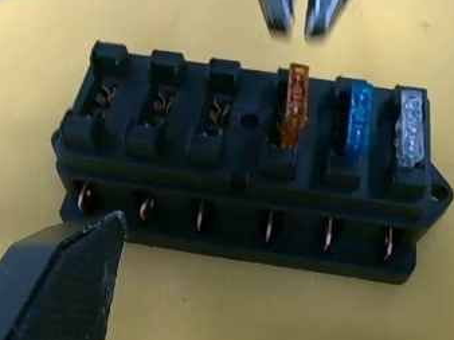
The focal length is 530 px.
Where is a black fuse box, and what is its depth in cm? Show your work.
Location: (167, 141)
Endpoints: (54, 134), (452, 192)
Size in the image = √((452 − 54)² + (192 − 134)²) = 402 px
Actual size ≈ 10.5 cm
Depth = focal length × actual size / size in the image = 530 × 10.5 / 402 = 13.8 cm
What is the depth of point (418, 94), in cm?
13.3
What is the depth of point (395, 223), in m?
0.126
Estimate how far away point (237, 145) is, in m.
0.129
